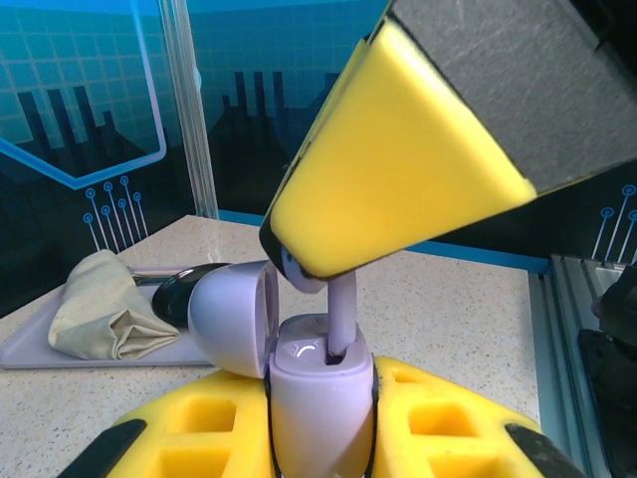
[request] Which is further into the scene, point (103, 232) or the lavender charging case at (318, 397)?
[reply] point (103, 232)
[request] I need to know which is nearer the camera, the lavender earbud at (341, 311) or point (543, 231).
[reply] lavender earbud at (341, 311)
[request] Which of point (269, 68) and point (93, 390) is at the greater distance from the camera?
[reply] point (269, 68)
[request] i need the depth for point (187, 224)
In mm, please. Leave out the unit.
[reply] 840
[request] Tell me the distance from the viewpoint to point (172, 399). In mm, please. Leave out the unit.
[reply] 68
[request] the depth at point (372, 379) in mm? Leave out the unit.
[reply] 73
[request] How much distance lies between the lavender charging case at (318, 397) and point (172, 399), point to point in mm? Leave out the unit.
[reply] 26
